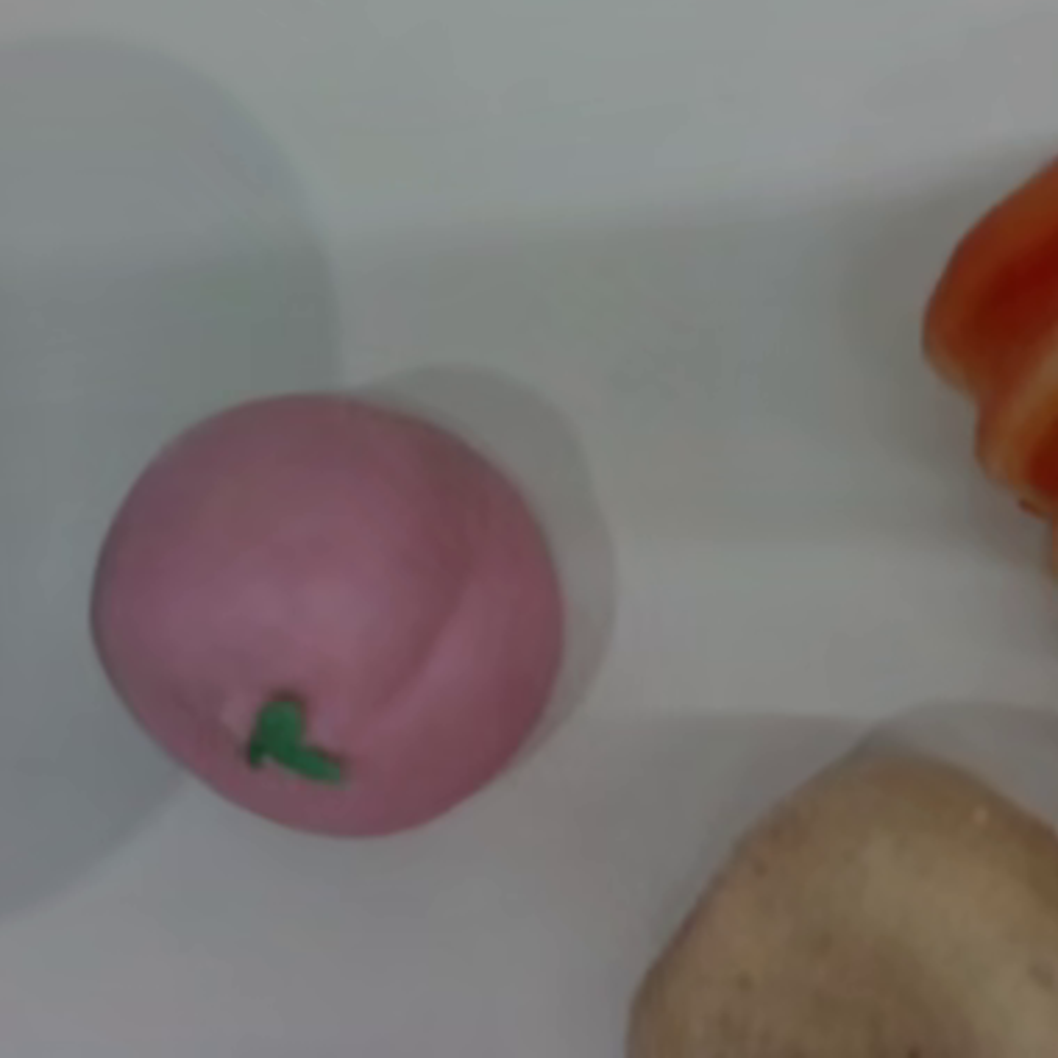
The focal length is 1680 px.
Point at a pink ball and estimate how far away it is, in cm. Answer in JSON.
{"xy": [329, 599], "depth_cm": 21.5}
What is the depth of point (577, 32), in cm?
27.7
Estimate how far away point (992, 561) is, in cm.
23.2
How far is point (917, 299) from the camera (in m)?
0.245
